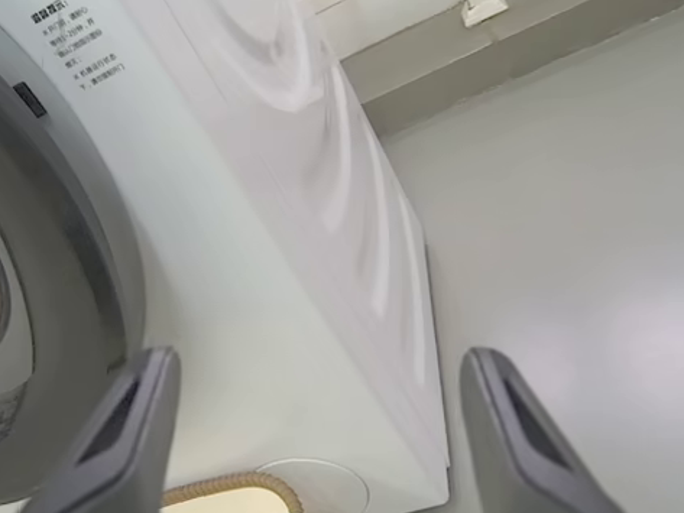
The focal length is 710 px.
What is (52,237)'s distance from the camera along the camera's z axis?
37.8 centimetres

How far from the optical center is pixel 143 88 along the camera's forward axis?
1.240 feet

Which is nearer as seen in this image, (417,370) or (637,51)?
(417,370)

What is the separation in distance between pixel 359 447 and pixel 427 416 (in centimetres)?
8.2

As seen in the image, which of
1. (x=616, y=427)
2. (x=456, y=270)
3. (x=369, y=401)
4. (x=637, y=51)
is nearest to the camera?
(x=369, y=401)

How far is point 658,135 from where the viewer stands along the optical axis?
2.872 feet

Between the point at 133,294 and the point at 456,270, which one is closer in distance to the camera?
the point at 133,294

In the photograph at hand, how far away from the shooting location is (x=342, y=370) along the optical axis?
0.503 m

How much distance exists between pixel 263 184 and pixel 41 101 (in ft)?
0.458

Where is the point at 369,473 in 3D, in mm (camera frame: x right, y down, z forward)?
(21, 174, 575)

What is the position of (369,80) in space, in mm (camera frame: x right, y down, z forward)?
(45, -297, 1203)

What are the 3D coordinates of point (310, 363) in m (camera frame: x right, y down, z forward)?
(-0.023, 0.075, 0.500)

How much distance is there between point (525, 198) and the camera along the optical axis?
899 millimetres

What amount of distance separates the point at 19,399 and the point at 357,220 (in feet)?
1.012

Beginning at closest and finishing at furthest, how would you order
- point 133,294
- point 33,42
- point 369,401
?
point 33,42, point 133,294, point 369,401

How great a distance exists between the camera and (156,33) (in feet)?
1.231

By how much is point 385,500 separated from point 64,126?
1.295 ft

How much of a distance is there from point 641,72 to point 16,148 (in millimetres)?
875

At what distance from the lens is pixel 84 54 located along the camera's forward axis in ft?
1.202

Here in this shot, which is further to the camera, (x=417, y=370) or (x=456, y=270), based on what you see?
(x=456, y=270)

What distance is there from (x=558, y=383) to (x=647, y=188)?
280 millimetres

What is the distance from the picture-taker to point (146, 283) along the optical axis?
0.460 m

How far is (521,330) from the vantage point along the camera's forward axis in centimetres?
74.3
